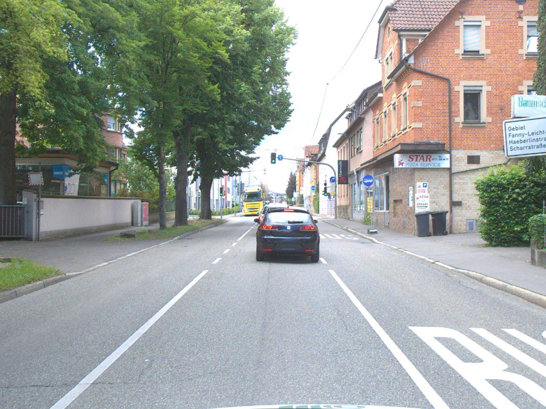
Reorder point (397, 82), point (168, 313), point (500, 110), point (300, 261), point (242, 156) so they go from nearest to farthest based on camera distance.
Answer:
point (168, 313) < point (300, 261) < point (500, 110) < point (397, 82) < point (242, 156)

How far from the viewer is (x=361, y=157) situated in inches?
1629

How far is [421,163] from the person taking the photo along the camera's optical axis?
24.9 meters

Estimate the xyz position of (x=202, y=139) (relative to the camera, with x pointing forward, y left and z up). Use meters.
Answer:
(39.25, 4.98, 4.42)

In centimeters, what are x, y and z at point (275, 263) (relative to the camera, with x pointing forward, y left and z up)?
(1415, -6, -145)

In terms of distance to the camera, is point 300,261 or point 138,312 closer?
point 138,312

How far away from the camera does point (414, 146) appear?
79.8 ft

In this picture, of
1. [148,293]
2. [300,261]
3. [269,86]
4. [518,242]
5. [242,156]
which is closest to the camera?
[148,293]

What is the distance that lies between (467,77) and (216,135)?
19.2 meters

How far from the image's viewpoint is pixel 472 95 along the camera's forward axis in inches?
1102

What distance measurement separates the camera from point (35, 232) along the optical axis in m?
22.2

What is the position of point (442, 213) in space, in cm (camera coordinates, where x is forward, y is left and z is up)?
(2415, -749, -38)

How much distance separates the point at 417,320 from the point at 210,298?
3452 mm

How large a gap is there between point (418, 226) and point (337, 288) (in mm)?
15122

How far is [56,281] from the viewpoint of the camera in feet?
38.4

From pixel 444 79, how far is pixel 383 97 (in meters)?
7.62

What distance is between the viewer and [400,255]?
17.6 m

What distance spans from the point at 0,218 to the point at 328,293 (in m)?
17.2

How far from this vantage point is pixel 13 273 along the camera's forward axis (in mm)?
10692

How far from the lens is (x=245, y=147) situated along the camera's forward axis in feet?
150

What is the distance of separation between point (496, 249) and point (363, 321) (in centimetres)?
1155

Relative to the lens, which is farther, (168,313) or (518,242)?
(518,242)

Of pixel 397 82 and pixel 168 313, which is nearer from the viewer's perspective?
pixel 168 313
